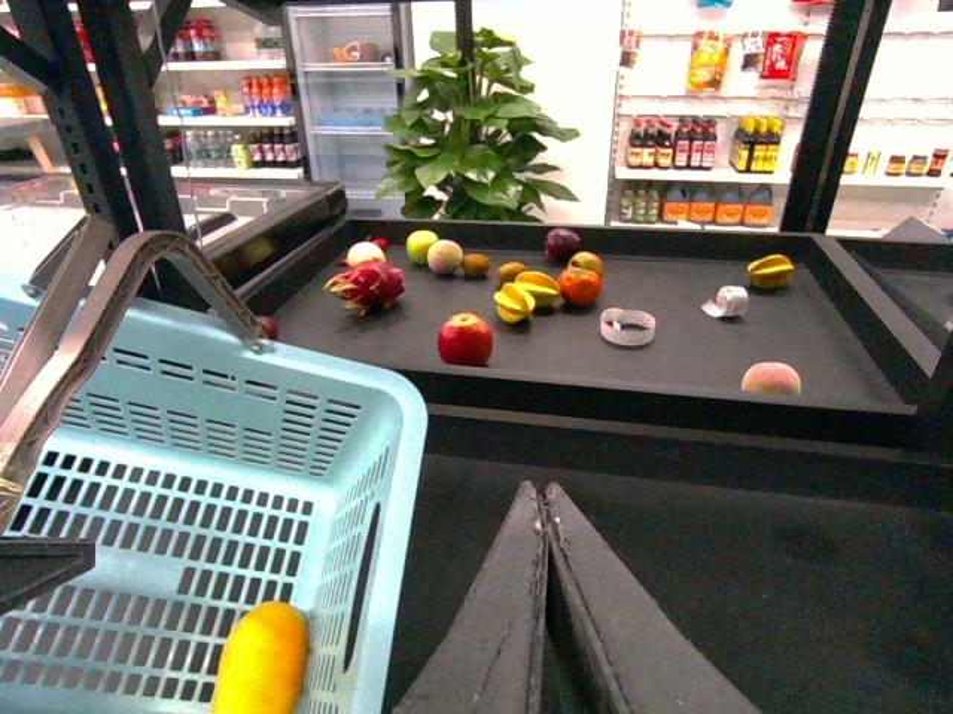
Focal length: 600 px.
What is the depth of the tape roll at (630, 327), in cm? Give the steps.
True size: about 9.7 cm
Edge pixels: (601, 324), (654, 331)
Size in the image = sqrt((654 - 601)^2 + (331 - 324)^2) = 53 px
Distance from the camera = focal length * true size / size in the image = 600 * 9.7 / 53 = 109.8 cm
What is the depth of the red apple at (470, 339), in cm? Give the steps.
True size: about 9.0 cm
Edge pixels: (438, 339), (492, 339)
Size in the image = 492 - 438 = 54 px
Distance from the camera = focal length * true size / size in the image = 600 * 9.0 / 54 = 100.0 cm
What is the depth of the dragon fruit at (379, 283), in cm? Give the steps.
True size: about 13.6 cm
Edge pixels: (338, 296), (402, 277)
Size in the image = sqrt((402 - 338)^2 + (296 - 277)^2) = 67 px
Distance from the camera = focal length * true size / size in the image = 600 * 13.6 / 67 = 121.8 cm
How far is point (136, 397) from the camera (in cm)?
46.6
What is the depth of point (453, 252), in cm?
136.7
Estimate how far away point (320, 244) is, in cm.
139.4
